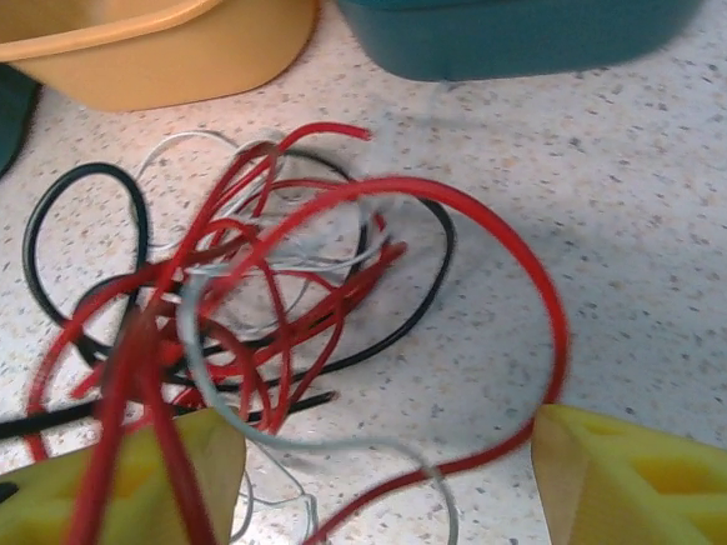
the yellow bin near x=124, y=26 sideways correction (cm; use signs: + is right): -9.5
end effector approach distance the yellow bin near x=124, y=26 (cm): 12.6
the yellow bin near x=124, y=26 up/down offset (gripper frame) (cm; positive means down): -6.7
